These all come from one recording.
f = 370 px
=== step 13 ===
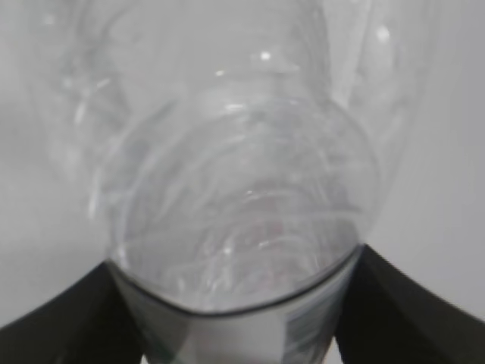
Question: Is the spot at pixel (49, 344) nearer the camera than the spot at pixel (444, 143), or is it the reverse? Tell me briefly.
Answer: The spot at pixel (49, 344), I think.

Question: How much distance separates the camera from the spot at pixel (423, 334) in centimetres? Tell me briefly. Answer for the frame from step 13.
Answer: Estimated at 6 cm.

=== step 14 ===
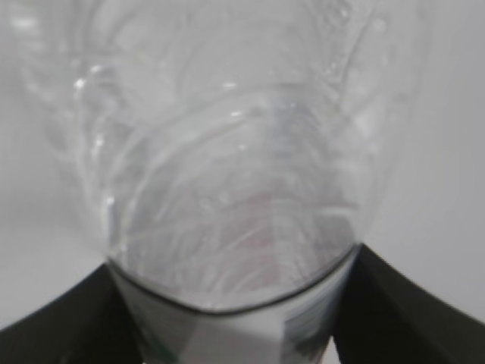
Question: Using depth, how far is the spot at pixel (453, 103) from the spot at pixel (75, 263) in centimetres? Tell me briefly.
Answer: Roughly 36 cm in a straight line.

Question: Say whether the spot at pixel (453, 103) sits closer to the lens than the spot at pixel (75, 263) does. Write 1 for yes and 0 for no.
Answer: 0

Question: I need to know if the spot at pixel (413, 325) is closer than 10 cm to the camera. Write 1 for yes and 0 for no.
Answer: 1

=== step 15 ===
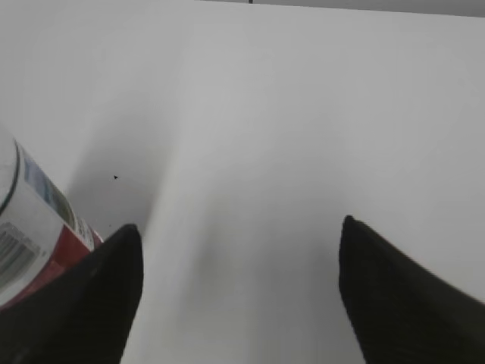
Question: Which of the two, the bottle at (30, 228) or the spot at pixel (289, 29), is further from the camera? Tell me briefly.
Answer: That would be the spot at pixel (289, 29).

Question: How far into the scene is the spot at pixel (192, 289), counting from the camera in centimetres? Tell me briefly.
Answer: Roughly 22 cm from the viewpoint.

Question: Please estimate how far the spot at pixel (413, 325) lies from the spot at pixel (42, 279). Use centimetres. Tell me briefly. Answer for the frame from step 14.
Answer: Close to 26 cm.

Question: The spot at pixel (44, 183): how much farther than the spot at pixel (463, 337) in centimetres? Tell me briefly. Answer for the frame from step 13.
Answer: Roughly 16 cm farther from the camera.

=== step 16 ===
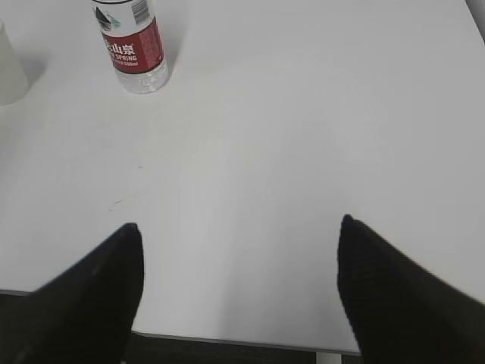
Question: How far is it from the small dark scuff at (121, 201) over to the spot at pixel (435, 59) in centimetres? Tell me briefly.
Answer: Somewhere around 43 cm.

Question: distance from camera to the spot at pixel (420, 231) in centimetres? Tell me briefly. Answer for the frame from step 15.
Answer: 24 cm.

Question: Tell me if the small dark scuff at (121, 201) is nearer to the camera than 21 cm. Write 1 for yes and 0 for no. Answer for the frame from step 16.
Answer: 0

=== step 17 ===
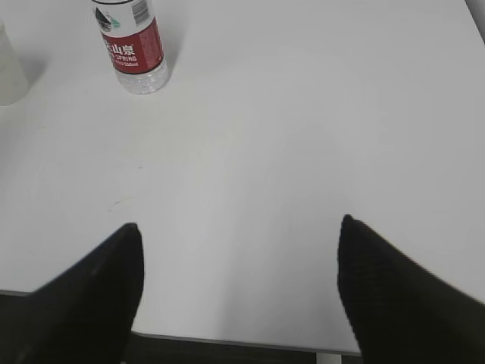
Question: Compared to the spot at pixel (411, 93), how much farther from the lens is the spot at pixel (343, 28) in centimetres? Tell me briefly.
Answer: Roughly 8 cm farther from the camera.

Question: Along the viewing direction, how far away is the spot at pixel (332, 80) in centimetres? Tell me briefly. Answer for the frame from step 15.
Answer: The spot at pixel (332, 80) sits about 31 cm away.

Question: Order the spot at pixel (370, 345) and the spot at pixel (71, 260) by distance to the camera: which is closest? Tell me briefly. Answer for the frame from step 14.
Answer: The spot at pixel (370, 345).

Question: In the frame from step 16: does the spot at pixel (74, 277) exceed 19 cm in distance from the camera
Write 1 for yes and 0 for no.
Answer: 0

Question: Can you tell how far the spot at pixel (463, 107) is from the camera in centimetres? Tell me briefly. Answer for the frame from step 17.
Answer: I'd say 44 cm.

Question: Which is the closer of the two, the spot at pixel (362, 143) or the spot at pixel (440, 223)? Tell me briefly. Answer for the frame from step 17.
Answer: The spot at pixel (440, 223) is in front.

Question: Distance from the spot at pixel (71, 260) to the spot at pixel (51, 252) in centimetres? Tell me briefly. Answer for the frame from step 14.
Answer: Straight line: 2 cm.

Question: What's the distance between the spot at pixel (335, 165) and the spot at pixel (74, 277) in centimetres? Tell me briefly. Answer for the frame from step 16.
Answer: 34 cm

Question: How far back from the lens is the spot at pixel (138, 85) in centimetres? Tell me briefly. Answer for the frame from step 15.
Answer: Maybe 31 cm.

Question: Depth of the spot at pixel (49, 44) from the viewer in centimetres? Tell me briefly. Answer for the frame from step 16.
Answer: Close to 53 cm.

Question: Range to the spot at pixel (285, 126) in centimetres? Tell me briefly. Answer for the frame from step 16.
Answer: Its depth is about 43 cm.

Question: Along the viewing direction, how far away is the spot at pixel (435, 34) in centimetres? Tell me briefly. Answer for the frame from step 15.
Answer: Approximately 34 cm.

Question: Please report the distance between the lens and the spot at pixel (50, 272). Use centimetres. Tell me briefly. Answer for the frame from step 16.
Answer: Looks like 34 cm.

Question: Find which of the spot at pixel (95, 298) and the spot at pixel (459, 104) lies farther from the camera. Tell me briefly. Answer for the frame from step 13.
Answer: The spot at pixel (459, 104) is more distant.

